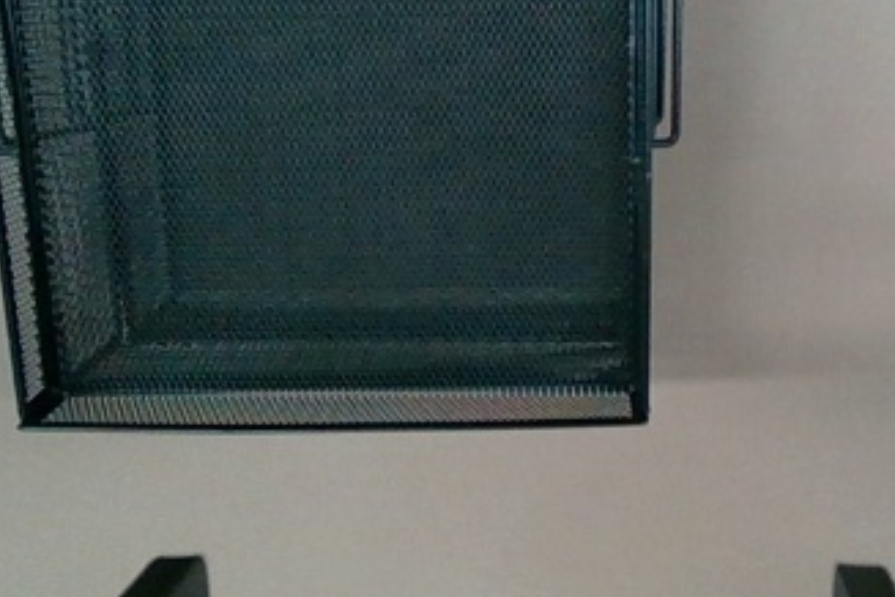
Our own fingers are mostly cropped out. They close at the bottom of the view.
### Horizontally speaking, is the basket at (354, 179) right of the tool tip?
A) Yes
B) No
B

